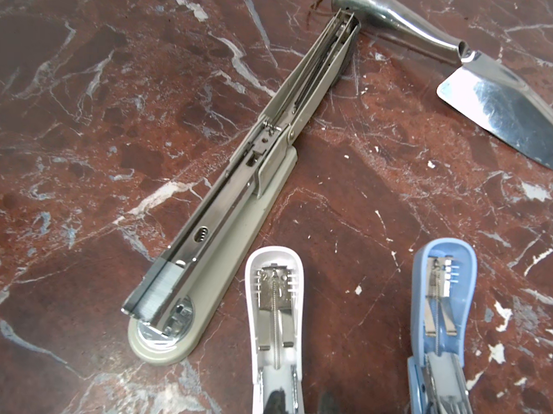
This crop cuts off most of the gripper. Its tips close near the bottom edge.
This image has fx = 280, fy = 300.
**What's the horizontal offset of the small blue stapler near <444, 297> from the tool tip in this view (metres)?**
The lateral move that lines the hand up with the small blue stapler near <444, 297> is 0.078 m right.

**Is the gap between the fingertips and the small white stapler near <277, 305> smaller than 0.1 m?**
yes

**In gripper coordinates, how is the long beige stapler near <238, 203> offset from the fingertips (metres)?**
To touch the long beige stapler near <238, 203>, the robot must shift its gripper 0.032 m left, 0.037 m up and 0.090 m forward.

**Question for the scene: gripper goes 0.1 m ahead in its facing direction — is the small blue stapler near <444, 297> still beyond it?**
no

